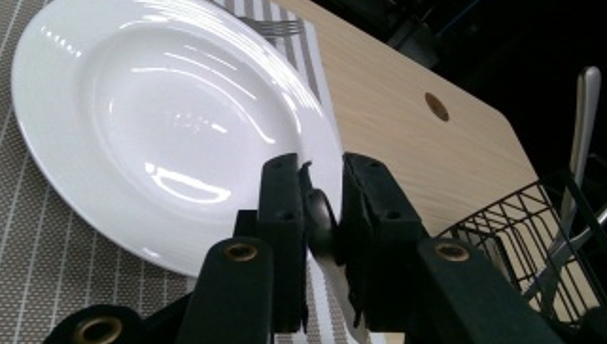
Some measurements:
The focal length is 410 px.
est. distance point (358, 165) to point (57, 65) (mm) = 185
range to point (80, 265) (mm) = 195
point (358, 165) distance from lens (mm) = 100
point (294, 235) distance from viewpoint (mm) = 78
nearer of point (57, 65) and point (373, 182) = point (373, 182)
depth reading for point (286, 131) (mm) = 310
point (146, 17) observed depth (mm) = 267
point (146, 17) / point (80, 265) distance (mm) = 164
